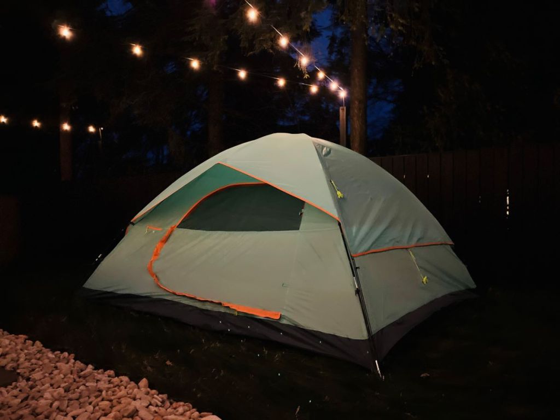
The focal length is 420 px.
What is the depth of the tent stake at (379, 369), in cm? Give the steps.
Edges: (375, 360), (383, 380)
Real span ~ 13.5 cm
Span in pixels = sqrt((383 - 375)**2 + (380 - 360)**2) = 22 px
Distance = focal length * real span / span in pixels = 420 * 13.5 / 22 = 257.7 cm
